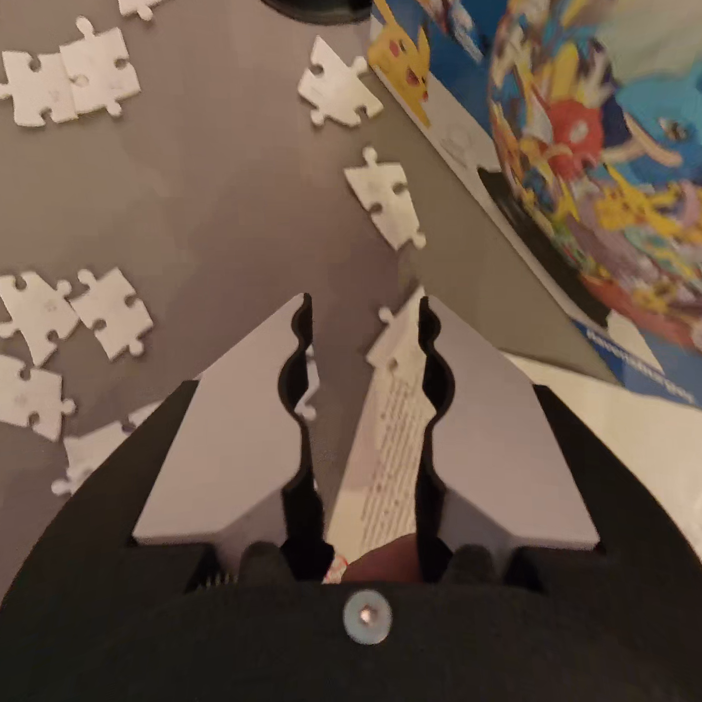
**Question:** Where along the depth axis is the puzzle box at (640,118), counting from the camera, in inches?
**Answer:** Roughly 3.5 in.

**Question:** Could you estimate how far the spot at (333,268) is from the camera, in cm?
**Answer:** Roughly 17.9 cm from the viewpoint.

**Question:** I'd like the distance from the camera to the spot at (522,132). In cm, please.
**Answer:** Looks like 12.3 cm.

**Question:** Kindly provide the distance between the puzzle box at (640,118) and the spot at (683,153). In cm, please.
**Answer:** Best guess: 1.2 cm.

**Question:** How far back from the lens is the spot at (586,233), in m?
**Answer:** Roughly 0.130 m.

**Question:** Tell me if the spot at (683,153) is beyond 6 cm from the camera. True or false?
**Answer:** true

